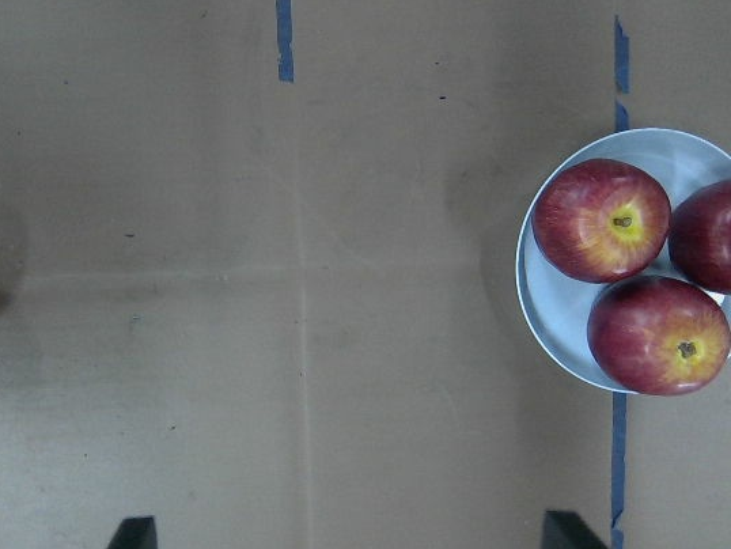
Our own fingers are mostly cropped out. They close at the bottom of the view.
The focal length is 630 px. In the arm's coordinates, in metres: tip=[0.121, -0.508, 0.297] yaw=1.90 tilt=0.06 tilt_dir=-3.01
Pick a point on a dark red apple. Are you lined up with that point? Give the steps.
Dark red apple: at (656, 332)
Going straight down, the gripper lands at: (313, 369)
Error right in the picture ≈ 0.211 m
Error up in the picture ≈ 0.028 m
Picture right, in the arm's axes = (cos(yaw), sin(yaw)) = (cos(1.90), sin(1.90)) = (-0.323, 0.946)
Picture up, in the arm's axes = (-sin(yaw), cos(yaw)) = (-0.946, -0.323)
Move = error right × picture right + error up × picture up = 0.211 × (-0.323, 0.946) + 0.028 × (-0.946, -0.323) = (-0.095, 0.191) m
New position = tip + move = (0.121, -0.508) + (-0.095, 0.191) = (0.026, -0.317) m
Distance to move = √((-0.095)² + 0.191²) = 0.213 m
Lined up (within 0.02 m)? 0.213 ≥ 0.02, so no
